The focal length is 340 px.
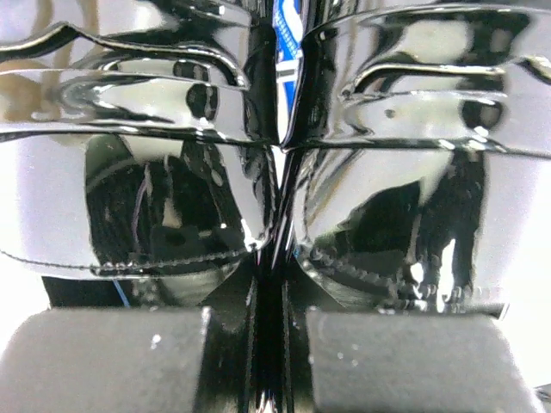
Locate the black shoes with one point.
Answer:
[172,198]

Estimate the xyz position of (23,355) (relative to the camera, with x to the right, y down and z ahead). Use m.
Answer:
(-0.024, 0.014, 0.031)

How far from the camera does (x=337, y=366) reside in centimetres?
3.2

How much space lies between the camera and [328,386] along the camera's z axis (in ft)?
0.102

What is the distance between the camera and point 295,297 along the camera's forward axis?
8.7cm

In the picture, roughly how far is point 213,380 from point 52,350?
0.059ft

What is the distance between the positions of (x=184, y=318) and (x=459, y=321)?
28 mm

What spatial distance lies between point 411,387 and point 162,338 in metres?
0.023

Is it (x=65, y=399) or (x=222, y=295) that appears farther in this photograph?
(x=222, y=295)

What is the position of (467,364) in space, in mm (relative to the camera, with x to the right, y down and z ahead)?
(18, 15, 31)

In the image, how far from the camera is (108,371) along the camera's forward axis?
3.0 centimetres

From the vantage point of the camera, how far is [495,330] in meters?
0.033

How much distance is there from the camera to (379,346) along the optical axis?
3.2 centimetres

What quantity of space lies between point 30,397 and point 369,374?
0.098ft

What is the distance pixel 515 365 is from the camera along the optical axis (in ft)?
0.102

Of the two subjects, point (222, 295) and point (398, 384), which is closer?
point (398, 384)

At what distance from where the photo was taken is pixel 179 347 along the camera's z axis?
3.2cm
